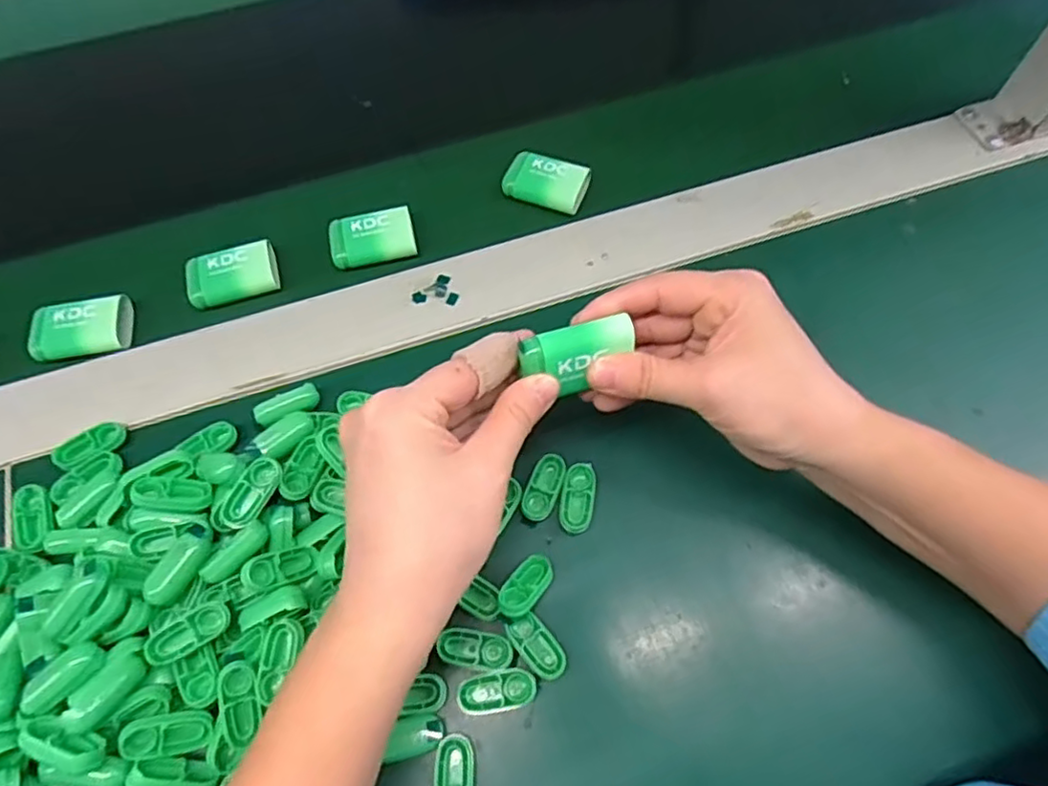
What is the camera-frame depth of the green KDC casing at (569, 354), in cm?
27.9
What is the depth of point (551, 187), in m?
0.402
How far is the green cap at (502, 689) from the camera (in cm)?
28.1
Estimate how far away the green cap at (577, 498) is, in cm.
31.7
